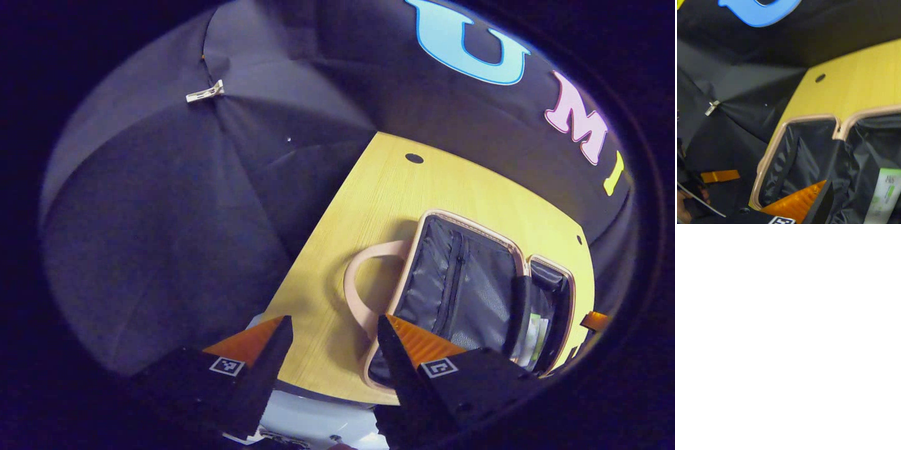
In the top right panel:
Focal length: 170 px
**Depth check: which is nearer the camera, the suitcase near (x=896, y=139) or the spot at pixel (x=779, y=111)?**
The suitcase near (x=896, y=139) is closest.

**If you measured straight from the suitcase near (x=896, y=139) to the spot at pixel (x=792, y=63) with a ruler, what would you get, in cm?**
Best guess: 63.5 centimeters.

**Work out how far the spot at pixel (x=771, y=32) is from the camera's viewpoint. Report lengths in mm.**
It's 601 millimeters away.

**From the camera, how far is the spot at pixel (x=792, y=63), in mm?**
Looks like 767 millimeters.

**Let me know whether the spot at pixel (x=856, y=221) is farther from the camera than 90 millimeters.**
yes

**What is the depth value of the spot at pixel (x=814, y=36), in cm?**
The spot at pixel (x=814, y=36) sits about 58.2 centimeters away.

